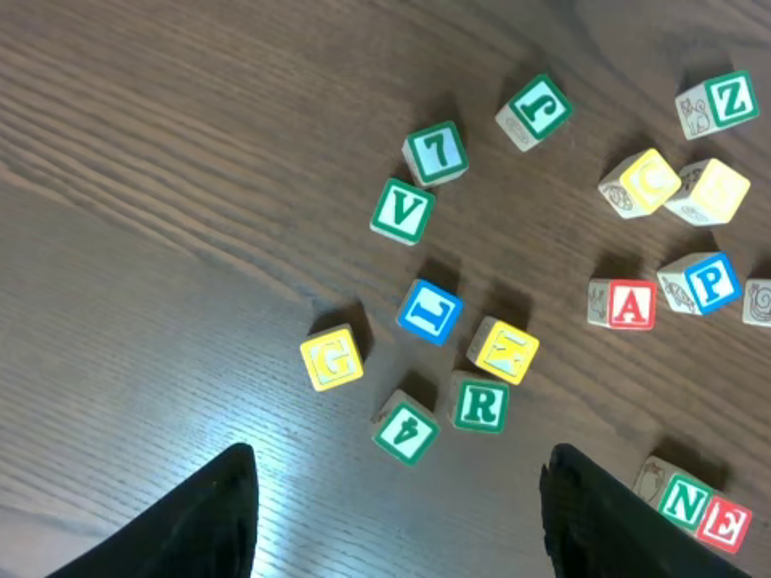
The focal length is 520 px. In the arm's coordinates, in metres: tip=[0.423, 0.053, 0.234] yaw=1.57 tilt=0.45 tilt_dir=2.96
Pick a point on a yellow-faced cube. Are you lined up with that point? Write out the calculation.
Yellow-faced cube: pixel (330, 352)
Spot straight below the gripper: (359, 337)
Offset right in the image ≈ -0.018 m
Offset up in the image ≈ -0.006 m
Image right, in the arm's axes = (cos(yaw), sin(yaw)) = (cos(1.57), sin(1.57)) = (0.001, 1.000)
Image up, in the arm's axes = (-sin(yaw), cos(yaw)) = (-1.000, 0.001)
Move = offset right · image right + offset up · image up = -0.018 · (0.001, 1.000) + (-0.006) · (-1.000, 0.001) = (0.006, -0.018) m
Target = tip + move = (0.423, 0.053) + (0.006, -0.018) = (0.429, 0.035) m
Length of the move = √(0.006² + (-0.018)²) = 0.019 m
Lined up (within 0.02 m)? 0.019 < 0.02, so yes
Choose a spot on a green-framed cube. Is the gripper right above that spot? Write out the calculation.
Green-framed cube: pixel (403, 209)
Spot straight below the gripper: (359, 337)
Offset right in the image ≈ 0.024 m
Offset up in the image ≈ 0.078 m
Image right, in the arm's axes = (cos(yaw), sin(yaw)) = (cos(1.57), sin(1.57)) = (0.001, 1.000)
Image up, in the arm's axes = (-sin(yaw), cos(yaw)) = (-1.000, 0.001)
Move = offset right · image right + offset up · image up = 0.024 · (0.001, 1.000) + 0.078 · (-1.000, 0.001) = (-0.078, 0.024) m
Target = tip + move = (0.423, 0.053) + (-0.078, 0.024) = (0.345, 0.077) m
Length of the move = √((-0.078)² + 0.024²) = 0.082 m
Lined up (within 0.02 m)? 0.082 ≥ 0.02, so no
